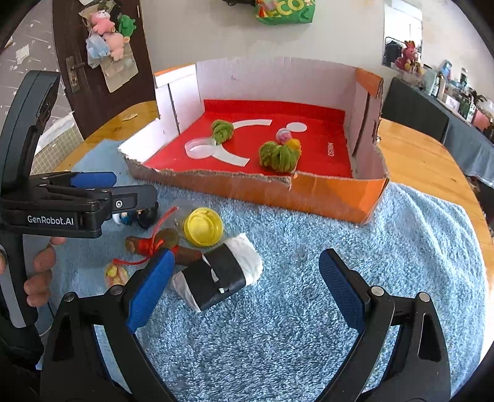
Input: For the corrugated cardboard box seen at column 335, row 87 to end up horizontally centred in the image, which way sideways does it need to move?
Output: Left.
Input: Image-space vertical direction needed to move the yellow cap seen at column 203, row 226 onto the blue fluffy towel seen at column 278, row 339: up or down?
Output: Down.
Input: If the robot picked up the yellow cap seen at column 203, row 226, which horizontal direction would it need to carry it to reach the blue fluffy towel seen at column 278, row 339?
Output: Right.
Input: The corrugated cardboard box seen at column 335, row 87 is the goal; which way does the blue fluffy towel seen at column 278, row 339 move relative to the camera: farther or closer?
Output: Farther.
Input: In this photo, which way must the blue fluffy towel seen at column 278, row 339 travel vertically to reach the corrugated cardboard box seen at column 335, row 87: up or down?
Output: Up.
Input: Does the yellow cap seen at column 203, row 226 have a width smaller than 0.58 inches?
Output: No.
